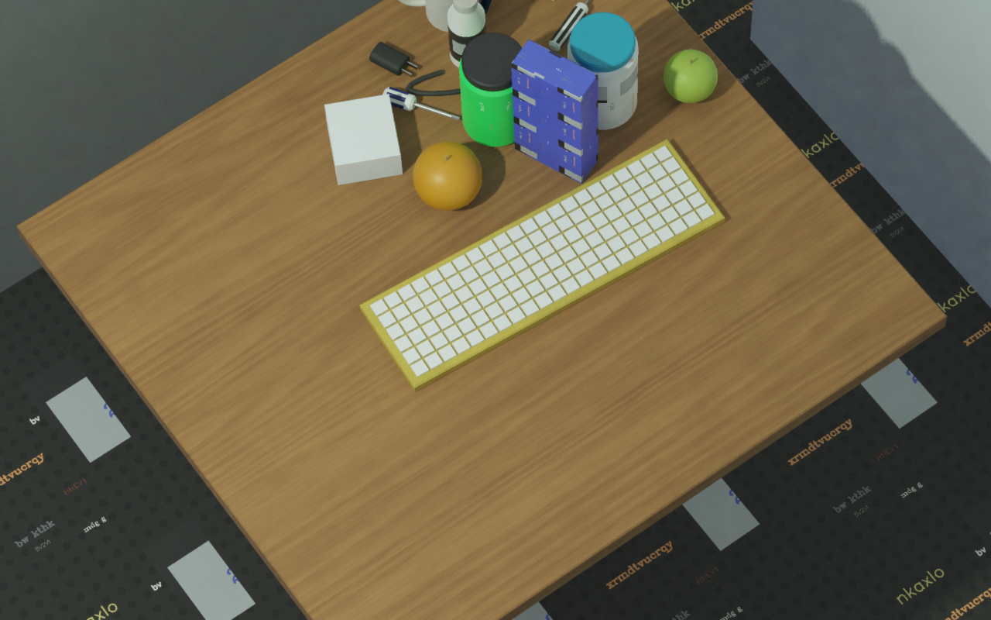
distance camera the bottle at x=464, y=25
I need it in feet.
Depth: 14.0 ft.
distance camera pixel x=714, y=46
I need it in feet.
Depth: 17.0 ft.
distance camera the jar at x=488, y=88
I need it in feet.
Depth: 13.7 ft.
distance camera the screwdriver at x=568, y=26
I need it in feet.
Depth: 14.3 ft.
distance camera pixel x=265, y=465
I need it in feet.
Depth: 13.5 ft.
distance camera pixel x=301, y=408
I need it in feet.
Depth: 13.6 ft.
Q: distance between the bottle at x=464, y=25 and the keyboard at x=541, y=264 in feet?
They're about 1.0 ft apart.
